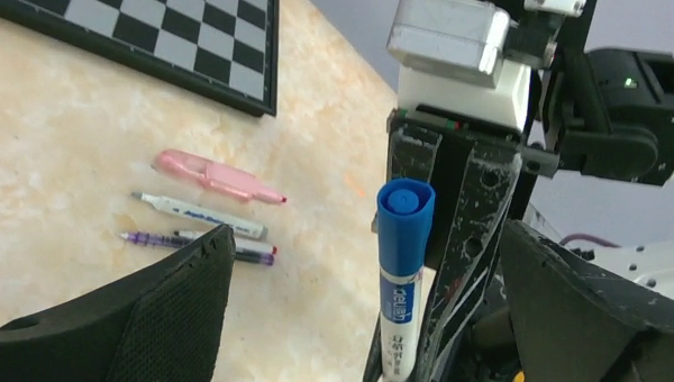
[INFO] lens-to-spot at (x=299, y=48) distance: 60.6 cm
[INFO] distance camera to the spot at (x=27, y=156): 35.0 cm
[INFO] further back: the spot at (x=287, y=265) or the spot at (x=63, y=317): The spot at (x=287, y=265)
[INFO] which farther the spot at (x=345, y=125) or the spot at (x=7, y=225): The spot at (x=345, y=125)
